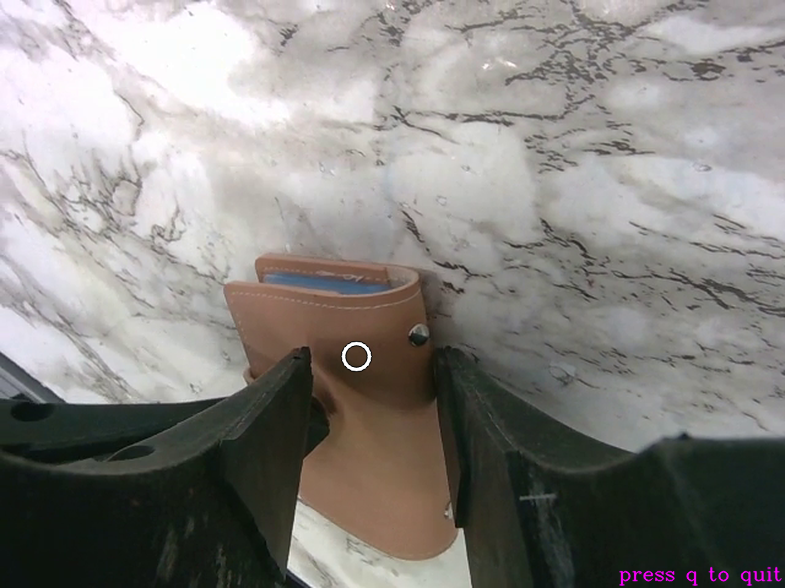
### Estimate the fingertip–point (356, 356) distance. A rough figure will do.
12 millimeters

